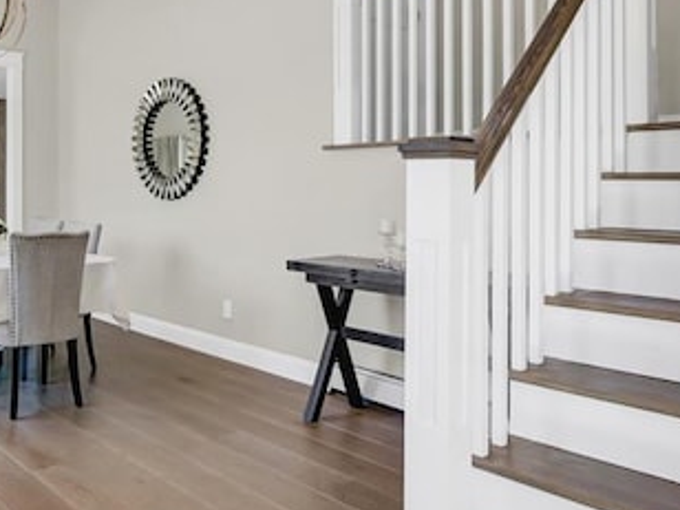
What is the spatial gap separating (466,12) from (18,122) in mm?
4379

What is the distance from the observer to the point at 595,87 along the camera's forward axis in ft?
9.06

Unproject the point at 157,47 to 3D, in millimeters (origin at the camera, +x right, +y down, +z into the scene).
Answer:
(-1374, -1568, 5284)

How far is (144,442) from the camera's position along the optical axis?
128 inches

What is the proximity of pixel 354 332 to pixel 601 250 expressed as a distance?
140 cm

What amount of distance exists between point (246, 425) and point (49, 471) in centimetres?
99

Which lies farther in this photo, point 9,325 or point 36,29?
point 36,29

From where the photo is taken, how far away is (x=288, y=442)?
335cm

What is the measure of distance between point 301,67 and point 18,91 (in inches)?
129

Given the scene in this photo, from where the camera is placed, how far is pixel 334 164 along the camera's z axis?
13.6 ft

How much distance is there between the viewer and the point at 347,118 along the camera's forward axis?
13.2ft

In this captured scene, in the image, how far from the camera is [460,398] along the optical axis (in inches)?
77.2

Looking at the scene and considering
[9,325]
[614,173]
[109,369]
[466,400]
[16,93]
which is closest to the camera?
[466,400]

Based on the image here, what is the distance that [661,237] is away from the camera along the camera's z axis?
2560 millimetres

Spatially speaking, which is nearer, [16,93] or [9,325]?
[9,325]

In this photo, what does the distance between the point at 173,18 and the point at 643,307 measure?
3971 mm

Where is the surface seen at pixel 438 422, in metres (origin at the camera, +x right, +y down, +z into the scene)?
(0.23, 0.41, 1.94)

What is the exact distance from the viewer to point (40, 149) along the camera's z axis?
249 inches

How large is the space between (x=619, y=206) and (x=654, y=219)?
0.41 ft

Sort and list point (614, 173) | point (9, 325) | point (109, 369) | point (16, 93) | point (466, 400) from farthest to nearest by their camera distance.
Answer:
point (16, 93) > point (109, 369) > point (9, 325) > point (614, 173) > point (466, 400)

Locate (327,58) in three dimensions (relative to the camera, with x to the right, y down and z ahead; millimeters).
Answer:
(-77, -1128, 4158)

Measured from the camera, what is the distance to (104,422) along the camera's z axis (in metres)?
3.47

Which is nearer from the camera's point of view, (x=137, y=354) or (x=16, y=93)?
(x=137, y=354)
